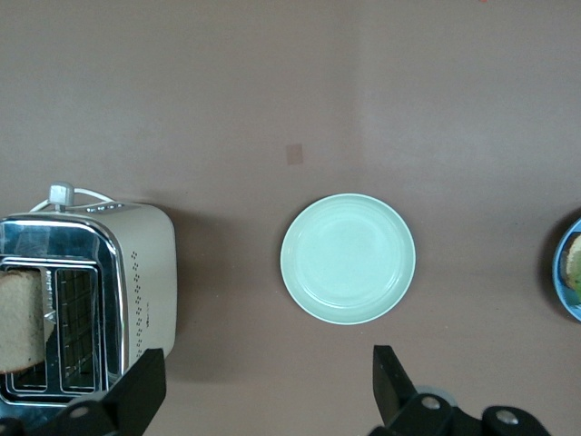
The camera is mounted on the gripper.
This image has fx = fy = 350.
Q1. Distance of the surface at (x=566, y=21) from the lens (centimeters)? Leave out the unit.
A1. 49.4

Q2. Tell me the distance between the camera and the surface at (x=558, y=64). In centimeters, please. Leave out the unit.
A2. 50.1

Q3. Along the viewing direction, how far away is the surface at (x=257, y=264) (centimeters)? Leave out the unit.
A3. 54.5

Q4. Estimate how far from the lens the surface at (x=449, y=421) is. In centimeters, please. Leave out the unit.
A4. 9.7

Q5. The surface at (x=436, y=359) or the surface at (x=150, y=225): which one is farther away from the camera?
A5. surface at (x=436, y=359)

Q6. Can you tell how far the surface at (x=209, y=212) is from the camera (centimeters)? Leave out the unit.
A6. 53.5

